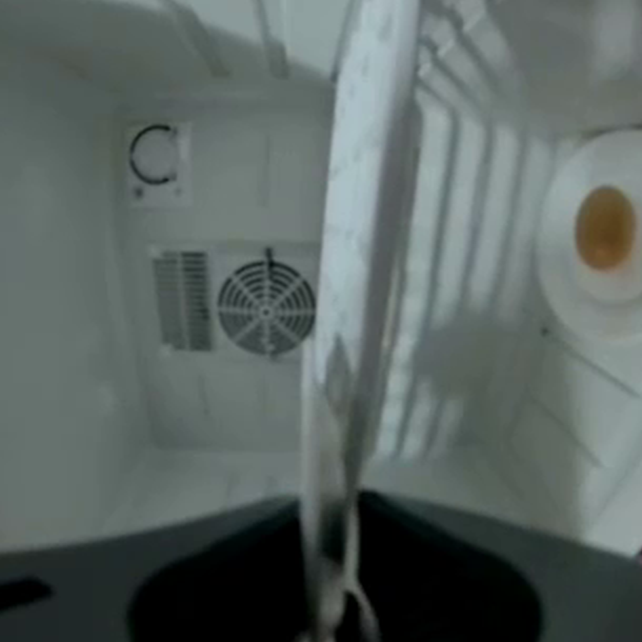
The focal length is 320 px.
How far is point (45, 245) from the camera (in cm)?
15.3
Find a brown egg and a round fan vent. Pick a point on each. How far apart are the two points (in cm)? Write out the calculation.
Brown egg: pixel (615, 228), depth ≈ 16.2 cm
Round fan vent: pixel (266, 299), depth ≈ 25.0 cm
Difference across the image ≈ 24.2 cm
Depth difference = 25.0 - 16.2 = 8.8 cm
Distance = √(difference across the image² + depth difference²) = √(24.2² + 8.8²) = 25.8 cm
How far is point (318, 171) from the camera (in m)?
0.225
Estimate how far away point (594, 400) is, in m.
0.199
